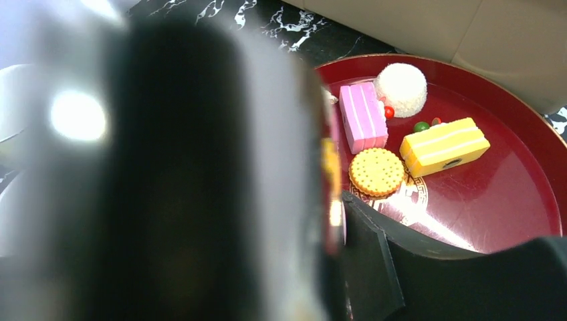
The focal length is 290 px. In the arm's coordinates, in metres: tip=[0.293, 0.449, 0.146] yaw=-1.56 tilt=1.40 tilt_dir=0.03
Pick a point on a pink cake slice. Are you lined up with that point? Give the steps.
Pink cake slice: at (361, 108)
Spot straight below the gripper: (294, 251)
Error right in the picture ≈ 0.072 m
Error up in the picture ≈ 0.124 m
Picture right, in the arm's axes = (cos(yaw), sin(yaw)) = (cos(-1.56), sin(-1.56)) = (0.011, -1.000)
Picture up, in the arm's axes = (-sin(yaw), cos(yaw)) = (1.000, 0.011)
Move = error right · picture right + error up · picture up = 0.072 · (0.011, -1.000) + 0.124 · (1.000, 0.011) = (0.125, -0.071) m
Goal = tip + move = (0.293, 0.449) + (0.125, -0.071) = (0.418, 0.378) m
Length of the move = √(0.125² + (-0.071)²) = 0.144 m
Lined up (within 0.02 m)? 0.144 ≥ 0.02, so no
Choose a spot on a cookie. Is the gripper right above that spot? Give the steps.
Cookie: at (376, 167)
Spot straight below the gripper: (294, 251)
Error right in the picture ≈ 0.080 m
Error up in the picture ≈ 0.069 m
Picture right, in the arm's axes = (cos(yaw), sin(yaw)) = (cos(-1.56), sin(-1.56)) = (0.011, -1.000)
Picture up, in the arm's axes = (-sin(yaw), cos(yaw)) = (1.000, 0.011)
Move = error right · picture right + error up · picture up = 0.080 · (0.011, -1.000) + 0.069 · (1.000, 0.011) = (0.070, -0.079) m
Goal = tip + move = (0.293, 0.449) + (0.070, -0.079) = (0.363, 0.370) m
Length of the move = √(0.070² + (-0.079)²) = 0.106 m
Lined up (within 0.02 m)? 0.106 ≥ 0.02, so no
